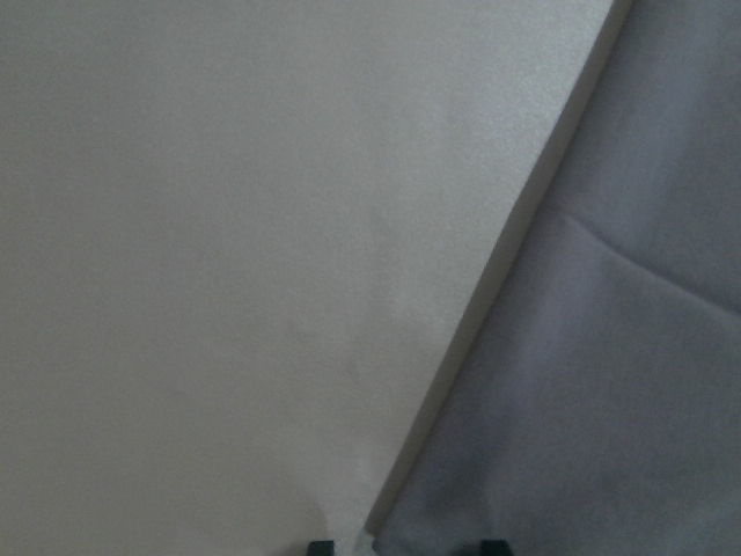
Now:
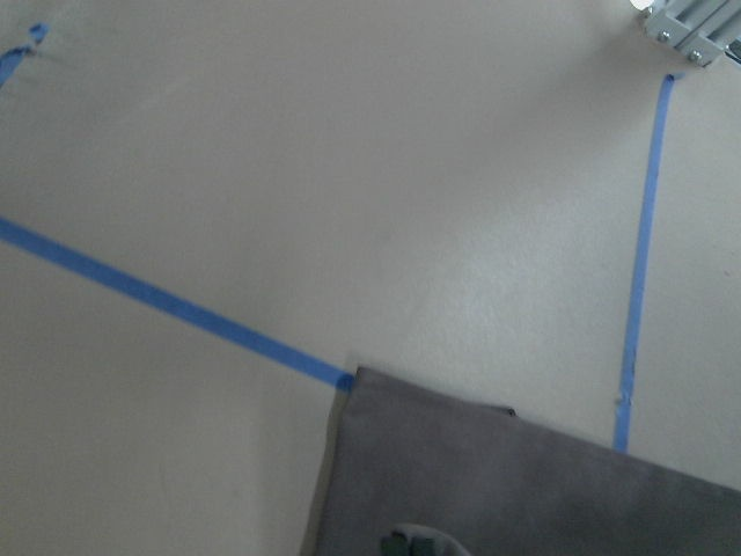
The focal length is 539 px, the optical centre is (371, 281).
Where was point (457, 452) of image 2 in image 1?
out of view
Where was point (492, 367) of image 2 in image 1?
out of view
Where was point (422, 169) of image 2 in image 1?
out of view
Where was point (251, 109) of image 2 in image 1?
out of view
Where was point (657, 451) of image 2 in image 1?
out of view
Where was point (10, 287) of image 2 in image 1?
out of view
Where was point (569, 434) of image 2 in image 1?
out of view
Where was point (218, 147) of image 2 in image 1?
out of view
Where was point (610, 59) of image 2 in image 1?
out of view
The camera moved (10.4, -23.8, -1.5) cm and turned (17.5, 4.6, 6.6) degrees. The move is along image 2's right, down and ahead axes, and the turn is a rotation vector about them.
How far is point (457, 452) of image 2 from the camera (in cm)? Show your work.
Match in image 1: out of view, so can't triangulate
Depth by eye ~ 28.9 cm
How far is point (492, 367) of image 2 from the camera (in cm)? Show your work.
Match in image 1: out of view, so can't triangulate
Depth by eye ~ 31.3 cm
